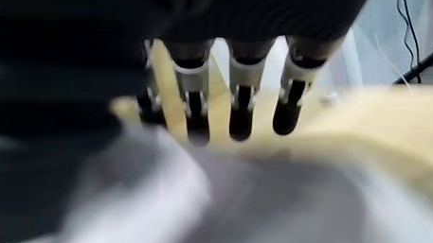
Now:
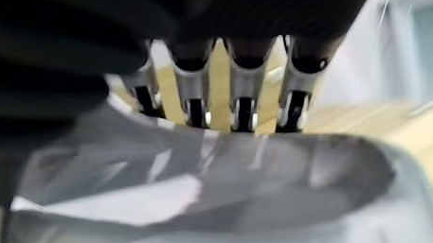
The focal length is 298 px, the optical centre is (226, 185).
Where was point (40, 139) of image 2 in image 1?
on the gripper
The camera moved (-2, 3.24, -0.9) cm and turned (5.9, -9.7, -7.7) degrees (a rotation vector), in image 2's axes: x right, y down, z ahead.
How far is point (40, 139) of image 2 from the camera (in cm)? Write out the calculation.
Same point in image 1: it moves with the camera, so can't triangulate
Depth ≈ 6.3 cm
